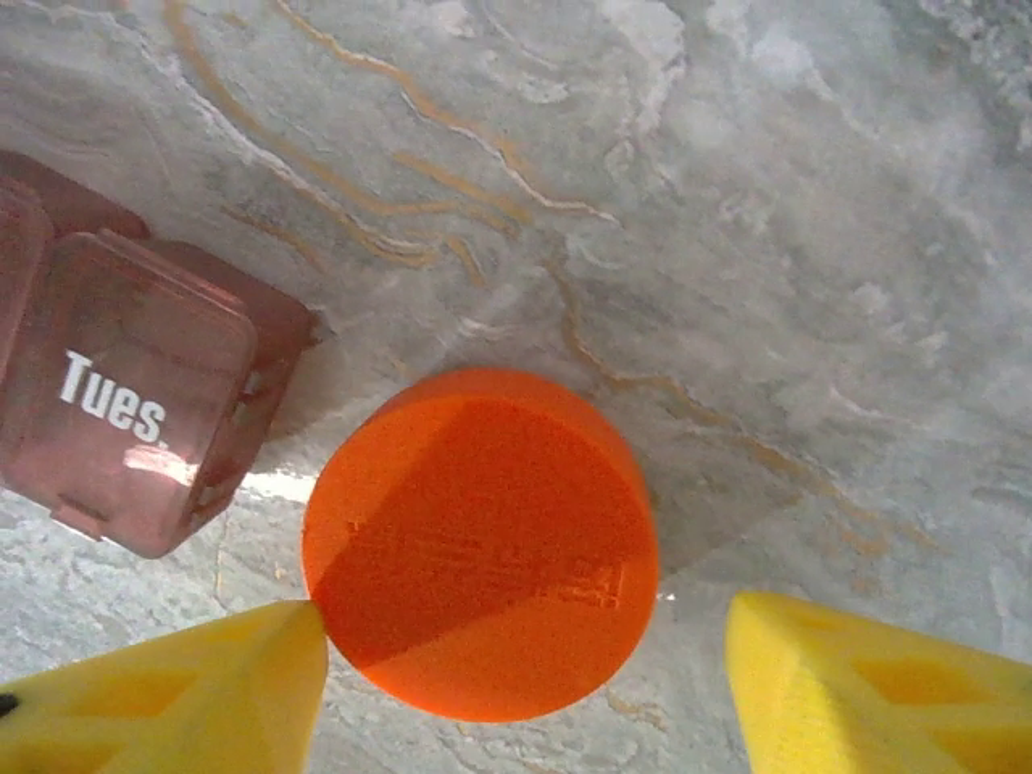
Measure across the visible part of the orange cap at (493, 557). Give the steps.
True size ≈ 4.9 cm
Edge pixels: (362, 426), (612, 676)
Size in pixels = √((612 − 362)² + (676 − 426)²) = 354 px
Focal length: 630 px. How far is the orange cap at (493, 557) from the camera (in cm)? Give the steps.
Distance = focal length × true size / size in pixels = 630 × 4.9 / 354 = 8.7 cm
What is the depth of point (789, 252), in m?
0.092
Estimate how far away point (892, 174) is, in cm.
8.9
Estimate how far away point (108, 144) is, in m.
0.097
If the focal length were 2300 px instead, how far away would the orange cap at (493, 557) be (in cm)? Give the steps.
Distance = focal length × true size / size in pixels = 2300 × 4.9 / 354 = 31.8 cm
